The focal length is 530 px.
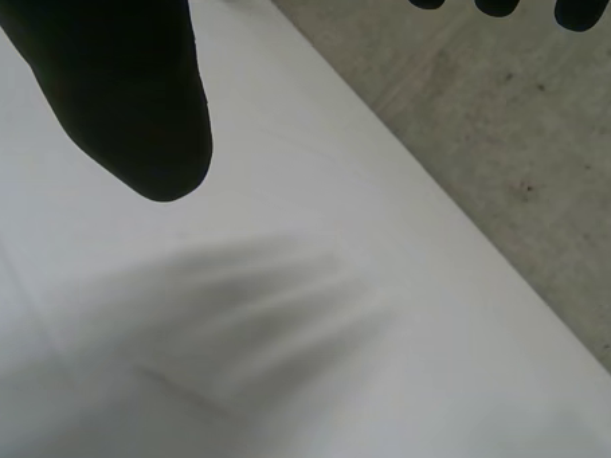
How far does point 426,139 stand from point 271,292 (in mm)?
448

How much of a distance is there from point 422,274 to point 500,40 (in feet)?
1.132

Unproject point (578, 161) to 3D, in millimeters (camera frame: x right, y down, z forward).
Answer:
(308, -75, 577)

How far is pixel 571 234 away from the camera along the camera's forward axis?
23.21 inches

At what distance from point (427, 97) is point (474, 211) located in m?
0.158

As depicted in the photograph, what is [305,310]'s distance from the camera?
296mm

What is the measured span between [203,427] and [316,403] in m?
0.063

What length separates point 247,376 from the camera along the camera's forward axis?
0.238m

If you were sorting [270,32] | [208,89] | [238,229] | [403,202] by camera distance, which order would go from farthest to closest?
[270,32] → [403,202] → [208,89] → [238,229]

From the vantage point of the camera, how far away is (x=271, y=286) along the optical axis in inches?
11.53

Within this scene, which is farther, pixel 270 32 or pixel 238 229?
pixel 270 32

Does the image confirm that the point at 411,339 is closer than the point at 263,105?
Yes

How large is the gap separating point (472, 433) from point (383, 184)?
0.870 ft

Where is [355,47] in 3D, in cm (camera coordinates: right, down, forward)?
(6.9, -25.1, 71.5)

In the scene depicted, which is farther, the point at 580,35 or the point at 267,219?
the point at 580,35

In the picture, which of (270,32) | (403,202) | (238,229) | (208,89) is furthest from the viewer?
(270,32)

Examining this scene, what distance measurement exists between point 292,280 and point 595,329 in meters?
0.443

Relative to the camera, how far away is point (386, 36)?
27.10 inches

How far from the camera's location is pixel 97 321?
21.1cm

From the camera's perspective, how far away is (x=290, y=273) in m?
0.312

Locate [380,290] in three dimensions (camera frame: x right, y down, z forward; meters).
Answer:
(0.052, 0.042, 0.365)

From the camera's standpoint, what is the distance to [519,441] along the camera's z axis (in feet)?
1.136

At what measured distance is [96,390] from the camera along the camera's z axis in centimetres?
19.2
